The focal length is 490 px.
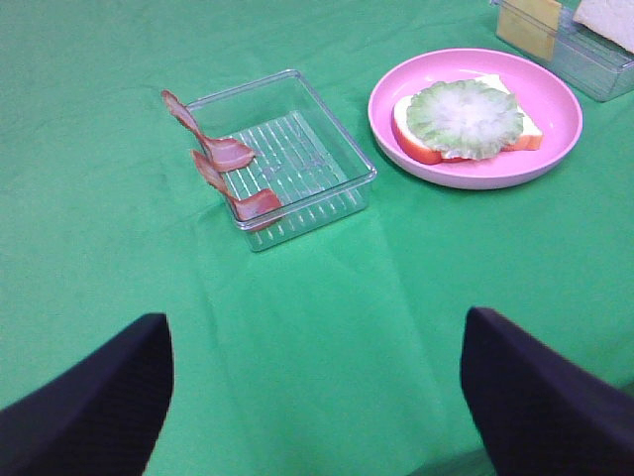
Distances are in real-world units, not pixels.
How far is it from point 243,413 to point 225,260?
13.8cm

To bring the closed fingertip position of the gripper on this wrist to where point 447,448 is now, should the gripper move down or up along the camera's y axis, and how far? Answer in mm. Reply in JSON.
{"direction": "down", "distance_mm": 124}

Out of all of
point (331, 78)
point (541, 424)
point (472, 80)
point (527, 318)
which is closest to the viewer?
point (541, 424)

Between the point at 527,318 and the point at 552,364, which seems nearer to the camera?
the point at 552,364

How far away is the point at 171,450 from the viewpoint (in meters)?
0.341

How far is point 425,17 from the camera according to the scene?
687mm

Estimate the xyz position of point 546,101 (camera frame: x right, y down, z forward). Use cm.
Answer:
(24.6, -12.2, 52.5)

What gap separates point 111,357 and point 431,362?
12.29 inches

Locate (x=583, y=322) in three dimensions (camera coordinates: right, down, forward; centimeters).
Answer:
(20.6, 8.2, 37.9)

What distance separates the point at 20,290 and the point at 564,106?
55.2 centimetres

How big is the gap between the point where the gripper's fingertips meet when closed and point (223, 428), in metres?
0.264

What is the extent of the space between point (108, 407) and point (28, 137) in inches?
23.32

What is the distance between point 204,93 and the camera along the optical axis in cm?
61.0

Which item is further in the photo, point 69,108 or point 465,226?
point 69,108

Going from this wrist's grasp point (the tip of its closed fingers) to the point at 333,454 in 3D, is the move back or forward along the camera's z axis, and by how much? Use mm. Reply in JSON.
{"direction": "forward", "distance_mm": 211}

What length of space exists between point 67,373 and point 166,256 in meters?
0.373

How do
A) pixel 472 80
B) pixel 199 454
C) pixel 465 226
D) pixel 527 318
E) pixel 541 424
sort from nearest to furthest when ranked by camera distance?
pixel 541 424 < pixel 199 454 < pixel 527 318 < pixel 465 226 < pixel 472 80

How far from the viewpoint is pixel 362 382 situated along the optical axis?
361 millimetres

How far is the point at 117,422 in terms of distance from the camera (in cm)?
9.0

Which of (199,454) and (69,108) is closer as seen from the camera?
(199,454)

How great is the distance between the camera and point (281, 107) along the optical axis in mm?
566

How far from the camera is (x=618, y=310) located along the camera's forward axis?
0.383 metres

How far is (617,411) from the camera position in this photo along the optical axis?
7.5cm

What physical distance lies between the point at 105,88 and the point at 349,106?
0.318 metres

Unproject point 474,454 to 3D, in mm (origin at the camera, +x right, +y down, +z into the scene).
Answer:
(107, 161, 332)

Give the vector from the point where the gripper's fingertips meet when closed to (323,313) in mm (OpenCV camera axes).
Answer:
(7, 48, 279)

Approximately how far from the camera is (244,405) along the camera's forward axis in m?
0.357
